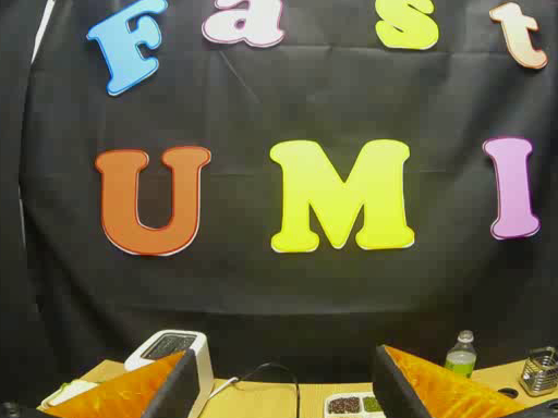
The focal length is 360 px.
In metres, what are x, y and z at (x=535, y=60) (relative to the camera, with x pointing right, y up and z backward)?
(0.823, 0.547, -0.802)

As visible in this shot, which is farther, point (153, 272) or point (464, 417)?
point (153, 272)

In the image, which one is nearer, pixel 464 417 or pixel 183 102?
pixel 464 417

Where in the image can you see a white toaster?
[201,356]

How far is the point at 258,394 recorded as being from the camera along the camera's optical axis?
688 millimetres

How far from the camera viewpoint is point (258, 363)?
0.797 metres

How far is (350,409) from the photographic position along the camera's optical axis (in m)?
0.592

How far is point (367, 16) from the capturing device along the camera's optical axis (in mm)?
824

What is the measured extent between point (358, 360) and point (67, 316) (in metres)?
0.804

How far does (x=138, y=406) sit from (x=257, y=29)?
0.967 meters

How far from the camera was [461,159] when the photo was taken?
2.642 ft

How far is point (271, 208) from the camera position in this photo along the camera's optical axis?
2.673ft

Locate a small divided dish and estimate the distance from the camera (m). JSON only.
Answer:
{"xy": [355, 414], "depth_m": 0.575}

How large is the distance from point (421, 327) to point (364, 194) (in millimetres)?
414

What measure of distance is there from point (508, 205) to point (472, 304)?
1.032 feet

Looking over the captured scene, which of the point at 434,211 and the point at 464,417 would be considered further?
the point at 434,211

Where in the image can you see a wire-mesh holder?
[543, 370]

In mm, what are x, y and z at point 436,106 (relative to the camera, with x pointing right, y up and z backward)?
(411, 307, -813)

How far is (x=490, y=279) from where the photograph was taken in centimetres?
78.4

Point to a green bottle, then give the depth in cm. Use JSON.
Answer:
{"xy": [461, 354], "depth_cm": 53.7}

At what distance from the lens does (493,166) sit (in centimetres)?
79.7
